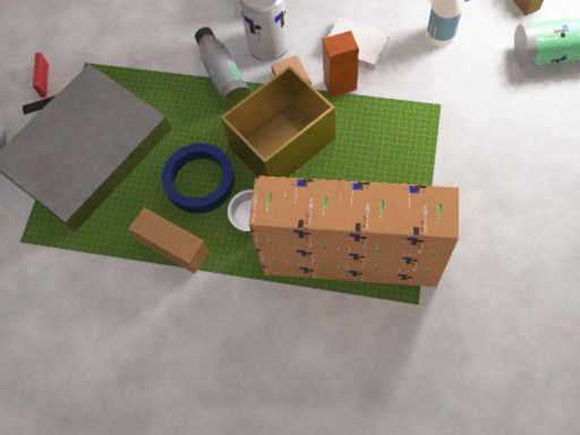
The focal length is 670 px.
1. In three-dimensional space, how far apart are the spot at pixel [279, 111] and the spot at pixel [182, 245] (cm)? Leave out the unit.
27
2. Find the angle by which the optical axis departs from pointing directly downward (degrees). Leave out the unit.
24
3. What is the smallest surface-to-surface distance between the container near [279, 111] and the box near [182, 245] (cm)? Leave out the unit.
13
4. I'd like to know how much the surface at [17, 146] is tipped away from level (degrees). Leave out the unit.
0
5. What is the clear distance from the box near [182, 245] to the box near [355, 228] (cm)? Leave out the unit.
8
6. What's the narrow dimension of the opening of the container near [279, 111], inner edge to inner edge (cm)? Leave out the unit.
9
